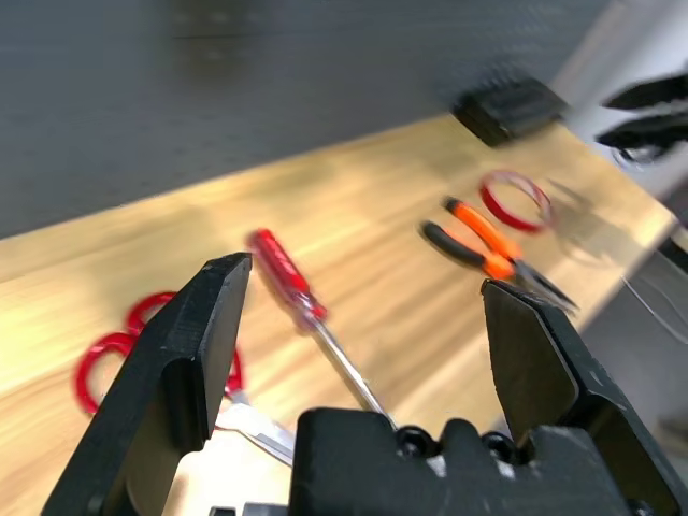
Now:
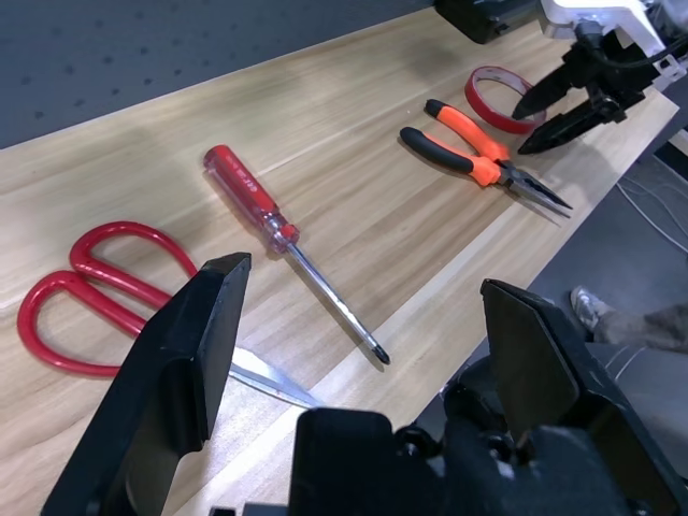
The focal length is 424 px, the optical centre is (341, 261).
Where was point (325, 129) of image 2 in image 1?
[354, 218]
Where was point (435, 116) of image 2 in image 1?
[453, 212]
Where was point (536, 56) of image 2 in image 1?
[545, 162]
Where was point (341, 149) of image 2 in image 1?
[367, 238]
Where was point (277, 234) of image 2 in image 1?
[308, 313]
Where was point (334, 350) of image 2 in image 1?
hidden
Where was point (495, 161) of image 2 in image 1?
[506, 257]
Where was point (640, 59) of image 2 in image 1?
moved
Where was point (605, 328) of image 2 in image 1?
hidden
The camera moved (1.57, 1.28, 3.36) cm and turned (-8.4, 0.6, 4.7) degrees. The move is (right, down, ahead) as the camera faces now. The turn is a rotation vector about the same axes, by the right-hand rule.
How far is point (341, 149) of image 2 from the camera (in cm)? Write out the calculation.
Match in image 1: (367, 238)
Lens distortion: small
With the camera's turn undone = (367, 238) rotated by (8.4, -0.6, -4.7) degrees = (358, 173)
Disparity in y = 173 - 149 = 24 px
Pixels from centre = 173 - 261 = -88 px
Depth = (focal length * move down - pixels from centre * move ahead) / disparity = (424 * 1.28 - (-88) * 3.36) / 24 = (542.72 - (-295.68)) / 24 = 838.4 / 24 = 34.9 cm
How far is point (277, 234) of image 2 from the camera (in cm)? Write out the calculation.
Match in image 1: (308, 313)
Lens distortion: small
With the camera's turn undone = (308, 313) rotated by (8.4, -0.6, -4.7) degrees = (306, 253)
Disparity in x = 306 - 277 = 29 px
Pixels from centre = 306 - 341 = -35 px
Depth = (focal length * move right - pixels from centre * move ahead) / disparity = (424 * 1.57 - (-35) * 3.36) / 29 = (665.68 - (-117.6)) / 29 = 783.28 / 29 = 27.0 cm
